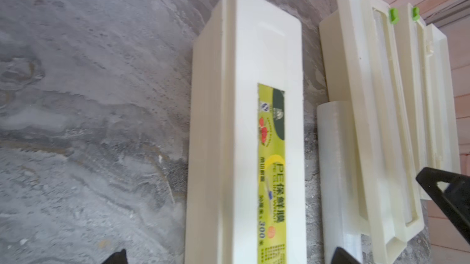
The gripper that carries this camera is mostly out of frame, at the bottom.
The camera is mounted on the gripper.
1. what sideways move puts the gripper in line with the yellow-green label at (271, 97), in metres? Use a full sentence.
The side offset from the fingertips to the yellow-green label works out to 0.034 m right.
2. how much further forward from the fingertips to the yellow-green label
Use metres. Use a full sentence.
Ignoring sideways offset, the yellow-green label is ahead of the fingertips along the tool axis by 0.098 m.
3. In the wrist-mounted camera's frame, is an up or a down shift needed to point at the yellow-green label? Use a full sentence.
To point straight at the yellow-green label, the robot's hand shifts in its camera picture up.
